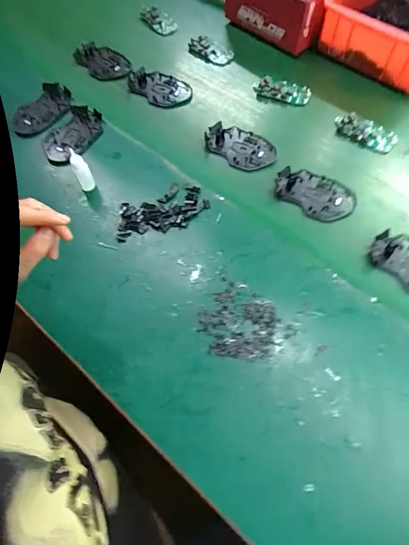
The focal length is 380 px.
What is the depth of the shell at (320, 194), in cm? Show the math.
Endpoints: (274, 180), (355, 208)
Physical size: about 12.5 cm
Size in the image = sqrt((355 - 274)^2 + (208 - 180)^2) = 86 px
Distance from the camera = focal length * physical size / size in the image = 380 * 12.5 / 86 = 55.2 cm
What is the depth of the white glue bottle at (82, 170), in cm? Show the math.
Endpoints: (70, 148), (91, 191)
Physical size: about 6.9 cm
Size in the image = sqrt((91 - 70)^2 + (191 - 148)^2) = 48 px
Distance from the camera = focal length * physical size / size in the image = 380 * 6.9 / 48 = 54.6 cm
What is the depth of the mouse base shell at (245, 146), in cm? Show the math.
Endpoints: (204, 136), (275, 160)
Physical size: about 12.1 cm
Size in the image = sqrt((275 - 204)^2 + (160 - 136)^2) = 75 px
Distance from the camera = focal length * physical size / size in the image = 380 * 12.1 / 75 = 61.3 cm
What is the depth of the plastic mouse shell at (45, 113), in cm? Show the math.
Endpoints: (16, 134), (66, 87)
Physical size: about 11.8 cm
Size in the image = sqrt((66 - 16)^2 + (134 - 87)^2) = 69 px
Distance from the camera = focal length * physical size / size in the image = 380 * 11.8 / 69 = 65.0 cm
